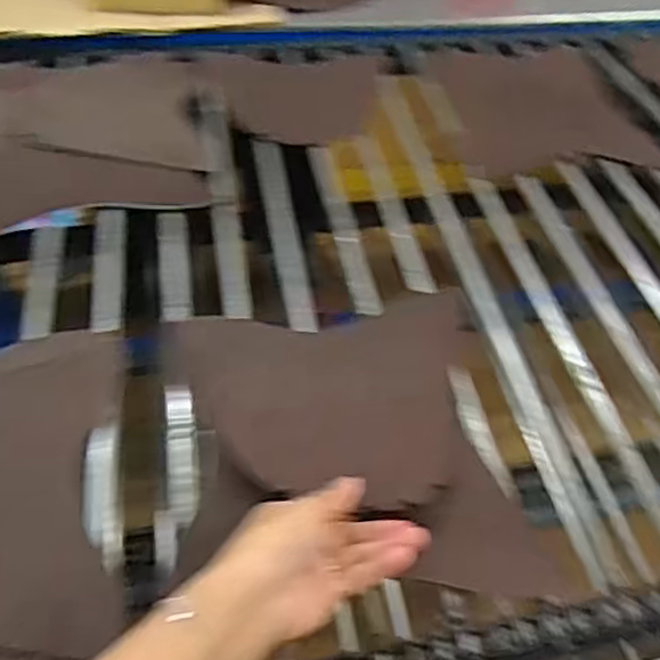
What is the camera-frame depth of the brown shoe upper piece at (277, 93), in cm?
96.0
